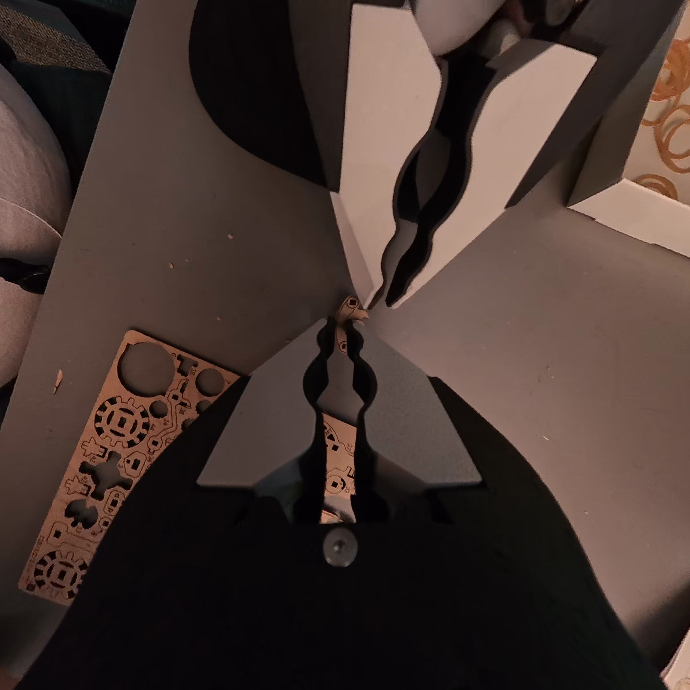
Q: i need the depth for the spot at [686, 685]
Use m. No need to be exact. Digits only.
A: 0.18
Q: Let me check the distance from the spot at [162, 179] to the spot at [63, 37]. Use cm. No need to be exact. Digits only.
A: 116
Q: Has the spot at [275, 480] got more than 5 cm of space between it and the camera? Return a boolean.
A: True
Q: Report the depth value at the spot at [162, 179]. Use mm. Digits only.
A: 160
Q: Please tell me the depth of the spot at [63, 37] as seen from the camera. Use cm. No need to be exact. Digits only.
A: 78
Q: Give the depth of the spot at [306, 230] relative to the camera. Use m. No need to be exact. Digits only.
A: 0.17
